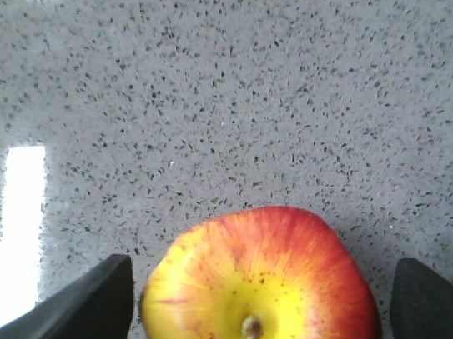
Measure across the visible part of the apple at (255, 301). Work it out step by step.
True size: about 6.1 cm
Opposite edges: (142, 301), (374, 301)
Size in the image = 374 - 142 = 232 px
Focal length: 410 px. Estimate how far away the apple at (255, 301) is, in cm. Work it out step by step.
Distance = focal length * true size / size in the image = 410 * 6.1 / 232 = 10.8 cm
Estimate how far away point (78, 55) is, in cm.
18.9
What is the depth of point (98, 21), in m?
0.193
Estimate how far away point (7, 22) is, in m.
0.192
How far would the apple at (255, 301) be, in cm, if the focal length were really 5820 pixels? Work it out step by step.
Distance = focal length * true size / size in the image = 5820 * 6.1 / 232 = 153.0 cm
